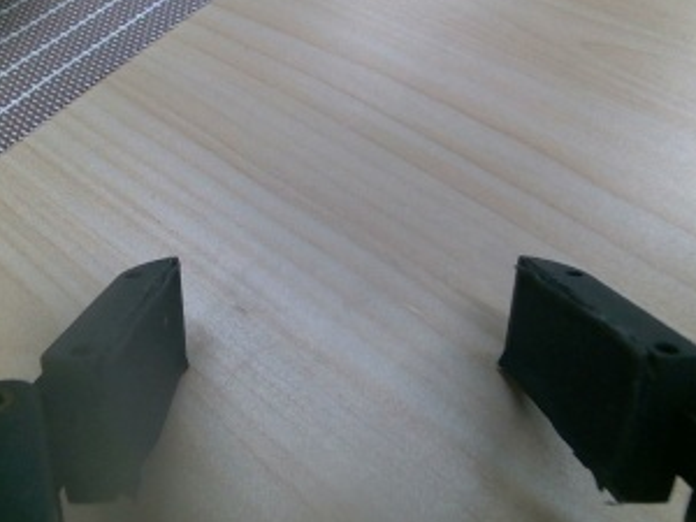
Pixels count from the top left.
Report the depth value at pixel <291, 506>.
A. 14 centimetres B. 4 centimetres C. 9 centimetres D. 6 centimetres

C

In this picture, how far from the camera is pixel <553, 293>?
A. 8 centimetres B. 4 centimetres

A

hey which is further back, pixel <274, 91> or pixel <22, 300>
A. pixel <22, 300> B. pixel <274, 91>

B

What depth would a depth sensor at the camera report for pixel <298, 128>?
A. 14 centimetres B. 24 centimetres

A

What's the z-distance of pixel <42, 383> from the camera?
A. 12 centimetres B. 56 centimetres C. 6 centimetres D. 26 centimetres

C

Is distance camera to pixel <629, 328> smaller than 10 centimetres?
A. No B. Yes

B

